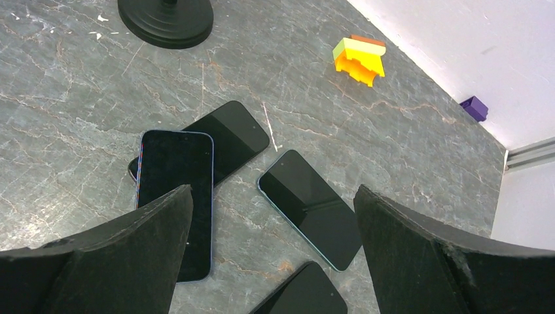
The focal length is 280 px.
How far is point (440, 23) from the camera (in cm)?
47.5
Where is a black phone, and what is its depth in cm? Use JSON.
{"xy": [226, 134], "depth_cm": 32.3}
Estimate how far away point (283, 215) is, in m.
0.319
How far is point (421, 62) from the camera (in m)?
0.521
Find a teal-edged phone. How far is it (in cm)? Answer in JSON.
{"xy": [311, 206], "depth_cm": 33.0}
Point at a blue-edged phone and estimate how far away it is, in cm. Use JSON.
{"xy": [173, 163], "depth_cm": 28.1}
